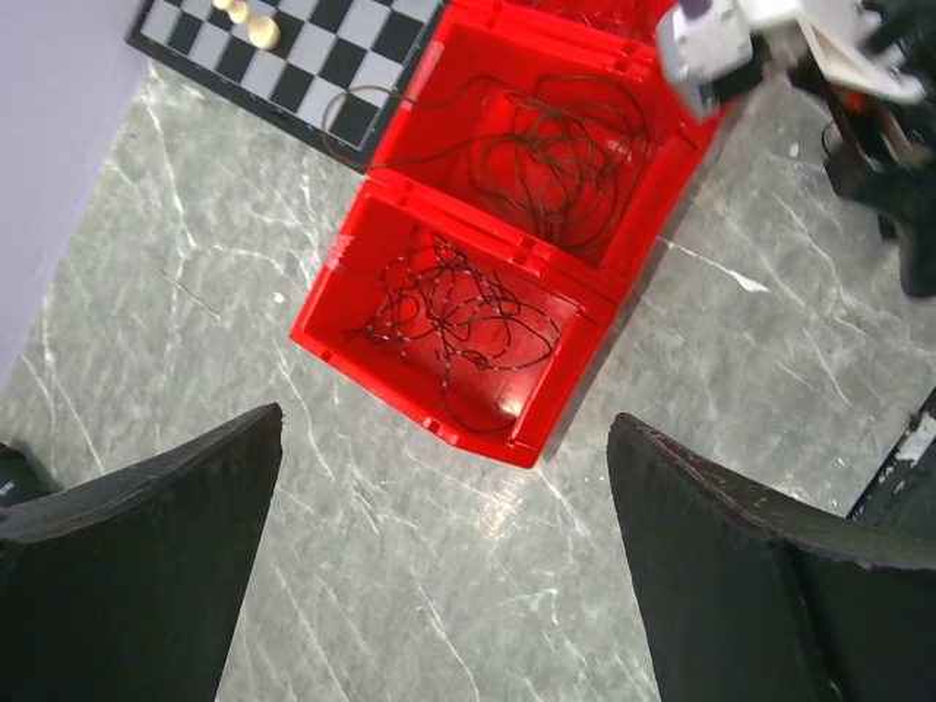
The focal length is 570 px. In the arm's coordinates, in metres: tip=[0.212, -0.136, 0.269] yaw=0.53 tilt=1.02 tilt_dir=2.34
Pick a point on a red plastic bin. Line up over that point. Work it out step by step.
Red plastic bin: at (499, 416)
Going straight down, the gripper lands at: (593, 417)
Gap right in the picture ≈ -0.066 m
Gap up in the picture ≈ -0.001 m
Picture right, in the arm's axes = (cos(yaw), sin(yaw)) = (cos(0.53), sin(0.53)) = (0.863, 0.506)
Picture up, in the arm's axes = (-sin(yaw), cos(yaw)) = (-0.506, 0.863)
Move = gap right × picture right + gap up × picture up = -0.066 × (0.863, 0.506) + (-0.001) × (-0.506, 0.863) = (-0.056, -0.034) m
New position = tip + move = (0.212, -0.136) + (-0.056, -0.034) = (0.156, -0.170) m
Length of the move = √((-0.056)² + (-0.034)²) = 0.066 m
Lined up before the move (within 0.02 m)? 0.066 ≥ 0.02, so no
